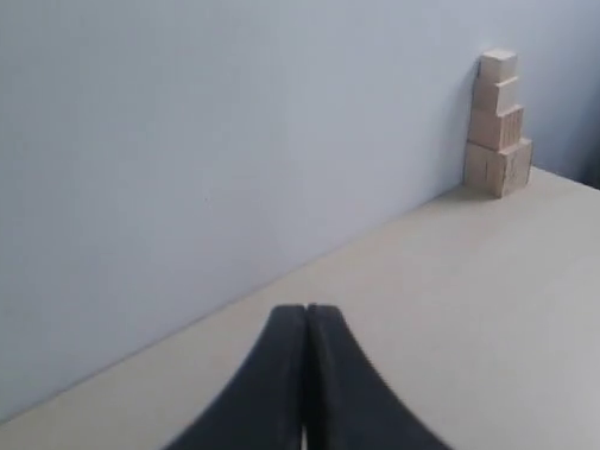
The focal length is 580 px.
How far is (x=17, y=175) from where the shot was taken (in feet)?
1.768

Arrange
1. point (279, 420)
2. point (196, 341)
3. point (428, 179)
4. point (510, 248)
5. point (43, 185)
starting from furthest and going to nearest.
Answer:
point (428, 179)
point (510, 248)
point (196, 341)
point (43, 185)
point (279, 420)

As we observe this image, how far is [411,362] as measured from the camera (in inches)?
27.24

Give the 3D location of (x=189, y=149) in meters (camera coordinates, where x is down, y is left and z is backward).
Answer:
(-0.085, 0.123, -0.648)

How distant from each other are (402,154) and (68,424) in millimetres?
582

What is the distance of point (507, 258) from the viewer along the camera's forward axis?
0.854m

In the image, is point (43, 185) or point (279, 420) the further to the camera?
point (43, 185)

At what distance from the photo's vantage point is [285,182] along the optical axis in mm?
768

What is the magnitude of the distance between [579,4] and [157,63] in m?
0.849

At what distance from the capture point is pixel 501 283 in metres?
0.807

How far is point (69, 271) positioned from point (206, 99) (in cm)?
23.1

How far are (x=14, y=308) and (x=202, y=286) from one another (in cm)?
22.2

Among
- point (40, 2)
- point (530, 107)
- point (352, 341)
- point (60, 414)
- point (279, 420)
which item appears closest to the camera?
point (279, 420)

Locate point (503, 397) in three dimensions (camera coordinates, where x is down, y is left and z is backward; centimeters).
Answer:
(18.4, -21.8, -64.1)

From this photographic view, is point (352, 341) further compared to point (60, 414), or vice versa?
point (60, 414)

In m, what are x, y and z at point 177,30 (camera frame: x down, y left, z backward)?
(-0.194, 0.122, -0.576)

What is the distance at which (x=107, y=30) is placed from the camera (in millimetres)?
532

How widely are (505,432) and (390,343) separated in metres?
0.165

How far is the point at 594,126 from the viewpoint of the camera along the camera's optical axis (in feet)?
4.332

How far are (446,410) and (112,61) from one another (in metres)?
0.488

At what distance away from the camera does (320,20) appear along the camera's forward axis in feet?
2.260

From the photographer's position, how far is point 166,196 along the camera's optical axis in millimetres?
656
